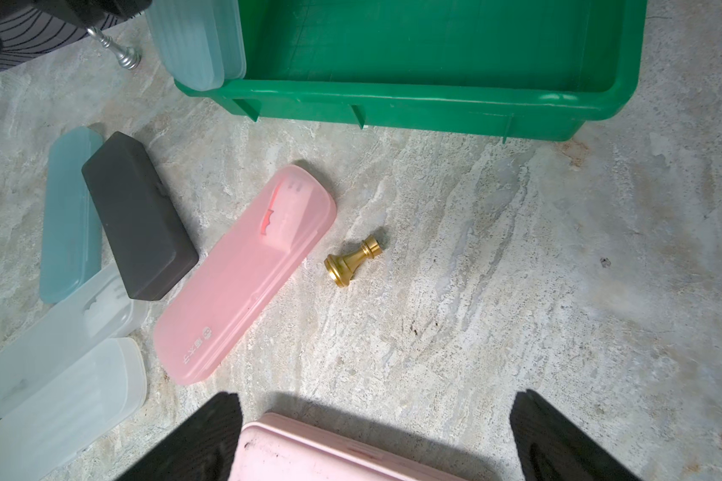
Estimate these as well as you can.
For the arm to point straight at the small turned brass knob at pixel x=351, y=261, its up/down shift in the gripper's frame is 2.7 cm down.
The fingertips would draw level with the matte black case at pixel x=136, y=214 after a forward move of 21.5 cm.
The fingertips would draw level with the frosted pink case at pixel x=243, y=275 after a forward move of 15.5 cm.
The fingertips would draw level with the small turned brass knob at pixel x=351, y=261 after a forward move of 13.9 cm.
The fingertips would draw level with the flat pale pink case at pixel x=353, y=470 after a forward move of 4.7 cm.
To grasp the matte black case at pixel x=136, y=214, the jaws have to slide left.
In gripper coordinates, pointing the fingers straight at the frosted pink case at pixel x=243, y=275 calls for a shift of 11.5 cm left and 5.0 cm down.
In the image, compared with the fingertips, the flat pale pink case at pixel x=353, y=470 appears lower.
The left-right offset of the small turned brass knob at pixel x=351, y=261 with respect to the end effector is 1.6 cm left.
